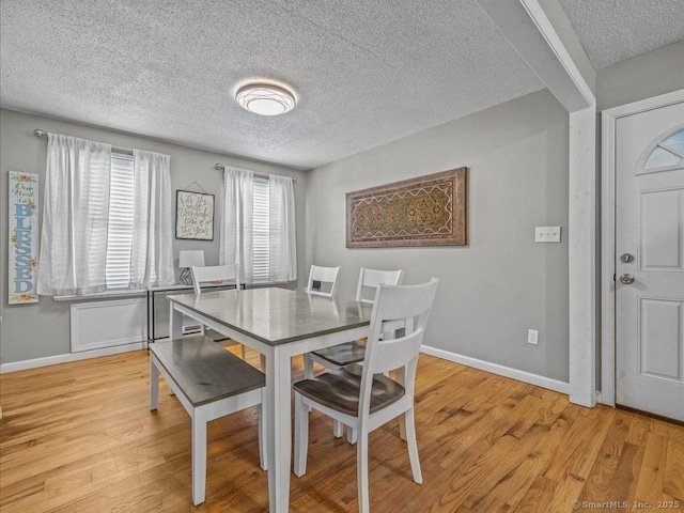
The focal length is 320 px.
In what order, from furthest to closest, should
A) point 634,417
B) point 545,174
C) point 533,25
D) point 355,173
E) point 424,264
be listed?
point 355,173 > point 424,264 > point 545,174 > point 634,417 > point 533,25

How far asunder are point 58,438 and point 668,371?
12.2 feet

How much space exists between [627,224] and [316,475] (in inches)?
98.0

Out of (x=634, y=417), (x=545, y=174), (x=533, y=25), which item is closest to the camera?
(x=533, y=25)

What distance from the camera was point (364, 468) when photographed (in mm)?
1244

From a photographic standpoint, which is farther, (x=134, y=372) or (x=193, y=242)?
(x=193, y=242)

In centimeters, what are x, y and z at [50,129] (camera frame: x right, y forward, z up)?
(-277, 302, 120)

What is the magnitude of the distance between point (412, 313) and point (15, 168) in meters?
3.75

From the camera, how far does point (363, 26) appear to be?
182cm

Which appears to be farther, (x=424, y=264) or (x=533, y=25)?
(x=424, y=264)

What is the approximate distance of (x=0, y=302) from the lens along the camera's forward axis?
2.82 metres

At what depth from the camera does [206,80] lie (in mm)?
2354

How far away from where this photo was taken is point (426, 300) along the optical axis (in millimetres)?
1371

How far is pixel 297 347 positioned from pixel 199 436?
577 mm

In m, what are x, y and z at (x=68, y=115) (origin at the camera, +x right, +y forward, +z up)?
(-2.54, 2.96, 1.31)

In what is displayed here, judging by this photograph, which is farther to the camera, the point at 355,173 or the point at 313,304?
the point at 355,173

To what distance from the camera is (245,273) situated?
4156 millimetres

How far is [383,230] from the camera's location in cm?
375

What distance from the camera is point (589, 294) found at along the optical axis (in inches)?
85.7

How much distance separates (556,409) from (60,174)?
4584 millimetres

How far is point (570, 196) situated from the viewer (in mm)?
2275

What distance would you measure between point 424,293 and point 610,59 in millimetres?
2256

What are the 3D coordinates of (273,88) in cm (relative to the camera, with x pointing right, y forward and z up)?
(-53, 243, 128)
